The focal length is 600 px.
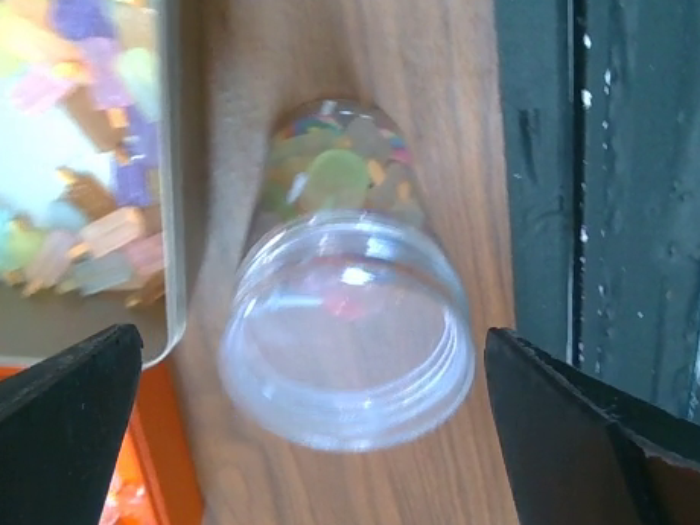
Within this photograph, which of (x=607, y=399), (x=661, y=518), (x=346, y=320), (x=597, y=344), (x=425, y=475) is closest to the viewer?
(x=661, y=518)

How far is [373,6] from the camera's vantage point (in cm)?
22.3

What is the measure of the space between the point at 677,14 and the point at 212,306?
23.8cm

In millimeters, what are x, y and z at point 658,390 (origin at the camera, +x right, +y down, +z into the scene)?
(170, 70, 329)

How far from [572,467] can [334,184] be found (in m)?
0.11

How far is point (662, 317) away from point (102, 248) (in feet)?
0.90

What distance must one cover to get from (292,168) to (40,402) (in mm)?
115

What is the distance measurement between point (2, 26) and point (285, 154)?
11.7 centimetres

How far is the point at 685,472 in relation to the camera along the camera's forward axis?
66 mm

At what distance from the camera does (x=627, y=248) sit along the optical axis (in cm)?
28.2

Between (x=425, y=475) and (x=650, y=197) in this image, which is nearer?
(x=650, y=197)

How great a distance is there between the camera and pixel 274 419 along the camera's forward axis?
0.16 m

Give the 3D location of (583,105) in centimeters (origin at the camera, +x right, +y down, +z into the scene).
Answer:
(9.8, -6.6, 24.7)

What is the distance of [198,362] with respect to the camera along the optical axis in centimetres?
31.0

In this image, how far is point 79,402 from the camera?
4.44 inches

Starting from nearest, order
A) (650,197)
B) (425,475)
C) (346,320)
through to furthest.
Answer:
1. (346,320)
2. (650,197)
3. (425,475)

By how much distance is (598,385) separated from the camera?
0.344ft

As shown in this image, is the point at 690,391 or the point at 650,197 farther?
the point at 690,391

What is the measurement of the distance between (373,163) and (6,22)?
14.8cm

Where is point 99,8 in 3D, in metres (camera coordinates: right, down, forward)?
(-0.092, -0.093, 0.211)

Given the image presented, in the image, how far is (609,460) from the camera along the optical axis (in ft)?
0.27

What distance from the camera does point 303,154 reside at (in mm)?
197

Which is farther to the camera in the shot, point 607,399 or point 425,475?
point 425,475
